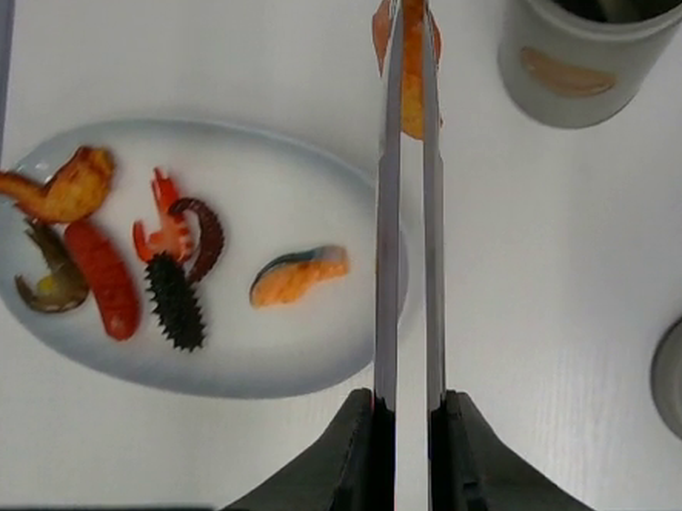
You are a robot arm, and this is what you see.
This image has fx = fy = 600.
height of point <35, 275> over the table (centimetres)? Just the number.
2.4

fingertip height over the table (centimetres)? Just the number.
29.3

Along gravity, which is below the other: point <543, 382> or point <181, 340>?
point <543, 382>

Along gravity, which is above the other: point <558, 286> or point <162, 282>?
point <162, 282>

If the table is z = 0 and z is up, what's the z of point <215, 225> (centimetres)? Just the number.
1.5

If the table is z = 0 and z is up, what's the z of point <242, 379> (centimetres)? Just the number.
1.9

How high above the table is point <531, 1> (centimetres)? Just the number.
15.1

